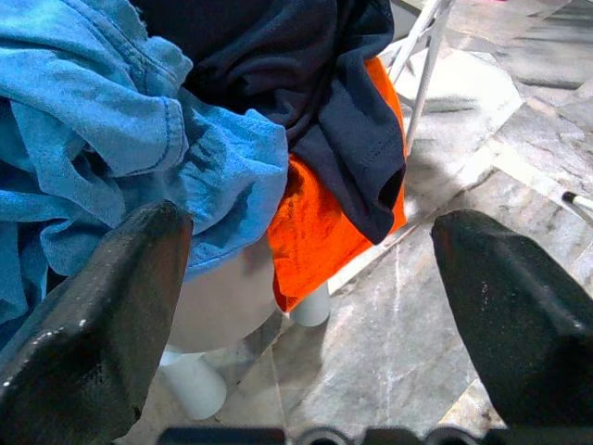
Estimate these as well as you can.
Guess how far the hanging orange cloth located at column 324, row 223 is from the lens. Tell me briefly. About 8.6 inches from the camera.
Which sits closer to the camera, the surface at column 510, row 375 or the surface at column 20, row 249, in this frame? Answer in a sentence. The surface at column 510, row 375 sits closer.
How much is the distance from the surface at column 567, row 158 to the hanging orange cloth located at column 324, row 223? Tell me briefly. About 44.4 inches apart.
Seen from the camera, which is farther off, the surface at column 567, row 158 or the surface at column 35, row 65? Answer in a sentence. That's the surface at column 567, row 158.
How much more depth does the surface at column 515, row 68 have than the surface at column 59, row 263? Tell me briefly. 44.9 inches more distance.
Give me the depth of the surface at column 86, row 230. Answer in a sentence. I'd estimate 6.1 inches.
